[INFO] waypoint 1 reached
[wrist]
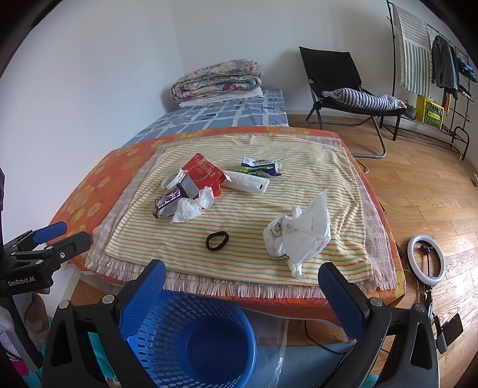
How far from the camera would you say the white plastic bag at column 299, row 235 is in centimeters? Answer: 23.4 cm
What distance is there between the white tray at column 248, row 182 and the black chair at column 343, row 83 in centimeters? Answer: 151.0 cm
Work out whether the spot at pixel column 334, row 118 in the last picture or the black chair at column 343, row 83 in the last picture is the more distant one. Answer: the spot at pixel column 334, row 118 in the last picture
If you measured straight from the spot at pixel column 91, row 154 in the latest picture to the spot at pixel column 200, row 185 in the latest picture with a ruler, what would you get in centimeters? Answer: 85.6 cm
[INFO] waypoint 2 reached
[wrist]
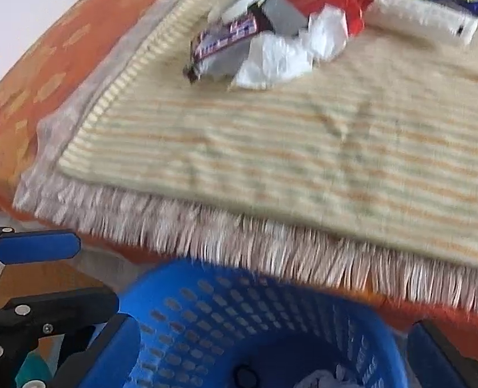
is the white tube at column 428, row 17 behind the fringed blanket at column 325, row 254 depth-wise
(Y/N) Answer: Y
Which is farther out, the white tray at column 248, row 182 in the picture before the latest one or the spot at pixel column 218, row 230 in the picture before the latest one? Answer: the white tray at column 248, row 182 in the picture before the latest one
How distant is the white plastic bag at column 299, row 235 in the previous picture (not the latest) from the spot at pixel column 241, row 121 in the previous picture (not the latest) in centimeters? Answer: 74.9 cm
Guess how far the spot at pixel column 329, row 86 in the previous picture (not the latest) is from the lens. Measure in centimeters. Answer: 113.9 cm
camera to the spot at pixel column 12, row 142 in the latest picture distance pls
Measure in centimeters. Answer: 42.1 cm
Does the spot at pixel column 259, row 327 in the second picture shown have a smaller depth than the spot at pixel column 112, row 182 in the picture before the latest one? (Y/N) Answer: Y
